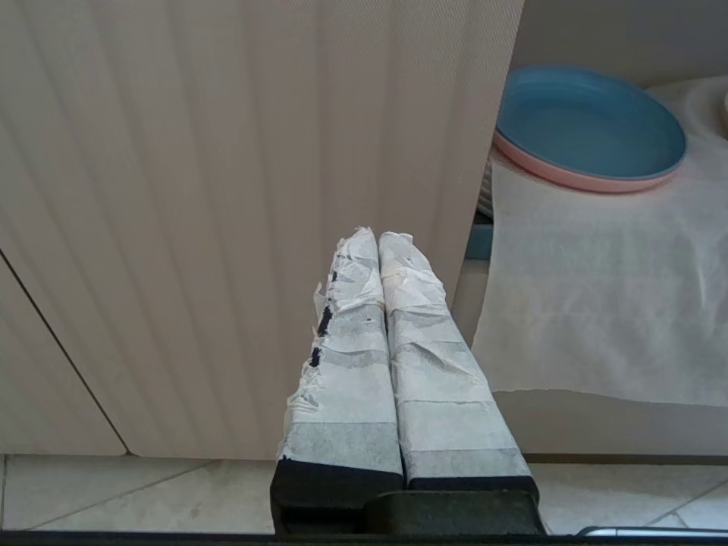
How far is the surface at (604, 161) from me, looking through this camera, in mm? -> The surface at (604, 161) sits about 483 mm away.
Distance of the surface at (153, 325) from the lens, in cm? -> 46.9 cm from the camera.
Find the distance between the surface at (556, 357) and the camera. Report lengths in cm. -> 53.4 cm from the camera.
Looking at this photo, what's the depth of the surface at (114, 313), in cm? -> I'd estimate 45.7 cm.
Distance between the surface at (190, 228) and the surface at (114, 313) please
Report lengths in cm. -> Roughly 14.2 cm in a straight line.
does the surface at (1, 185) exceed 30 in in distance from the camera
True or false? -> false
